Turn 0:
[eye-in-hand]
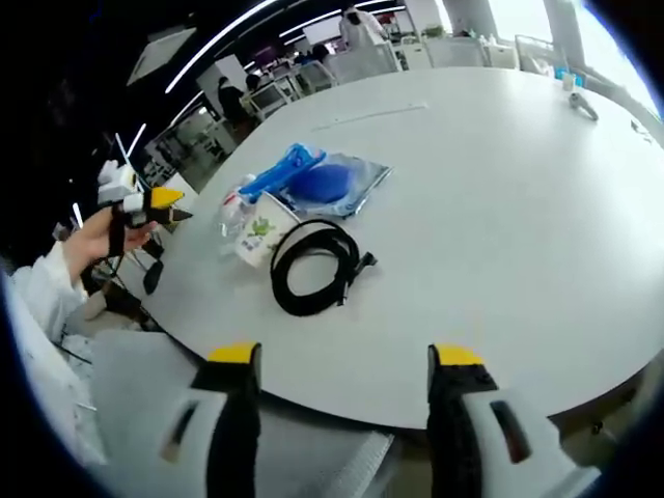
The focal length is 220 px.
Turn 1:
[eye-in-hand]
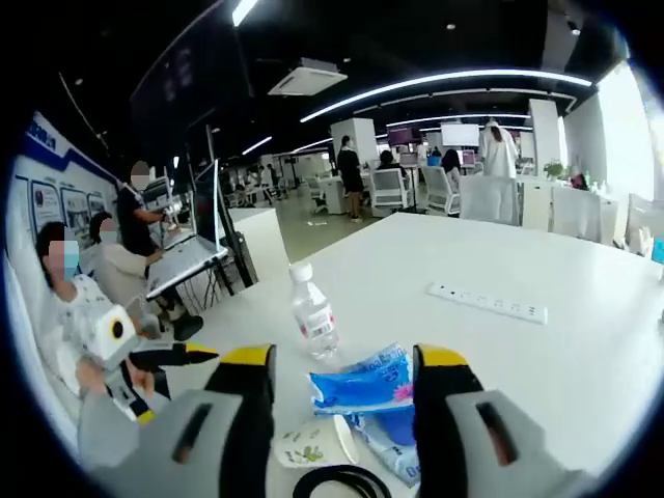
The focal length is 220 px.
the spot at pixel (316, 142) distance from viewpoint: 217.7 in
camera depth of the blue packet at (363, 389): 8.9 in
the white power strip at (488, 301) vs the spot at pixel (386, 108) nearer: The white power strip at (488, 301)
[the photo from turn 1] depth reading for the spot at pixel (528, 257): 19.4 in
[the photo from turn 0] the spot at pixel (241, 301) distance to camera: 10.4 in
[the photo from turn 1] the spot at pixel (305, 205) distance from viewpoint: 201.2 in
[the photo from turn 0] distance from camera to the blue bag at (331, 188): 12.2 in
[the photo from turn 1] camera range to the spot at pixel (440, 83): 127.2 in
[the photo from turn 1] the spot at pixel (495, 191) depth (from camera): 46.7 in
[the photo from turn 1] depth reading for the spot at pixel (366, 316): 17.3 in
